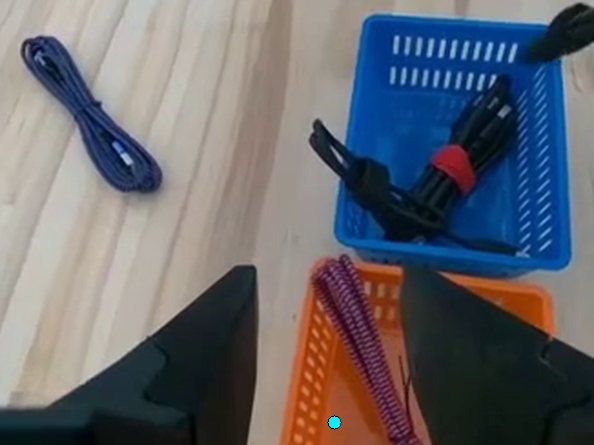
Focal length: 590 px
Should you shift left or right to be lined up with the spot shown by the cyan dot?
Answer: Right.
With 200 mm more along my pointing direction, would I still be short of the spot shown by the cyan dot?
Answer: Nope.
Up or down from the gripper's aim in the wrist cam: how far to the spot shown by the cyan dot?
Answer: Down 160 mm.
